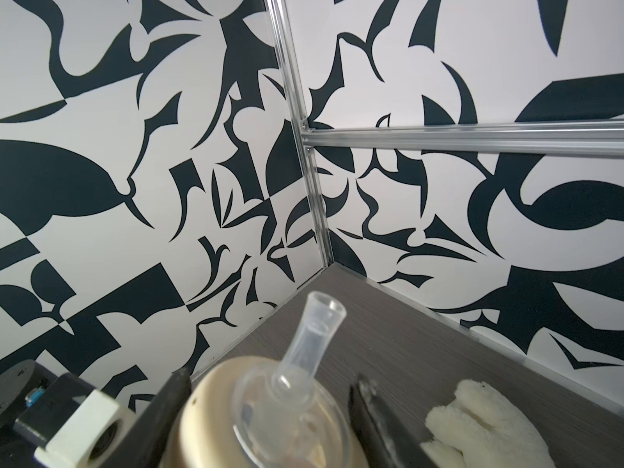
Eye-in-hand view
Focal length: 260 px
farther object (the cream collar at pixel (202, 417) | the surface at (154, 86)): The surface at (154, 86)
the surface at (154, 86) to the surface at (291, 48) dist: 32.8 centimetres
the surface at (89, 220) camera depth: 45.6 centimetres
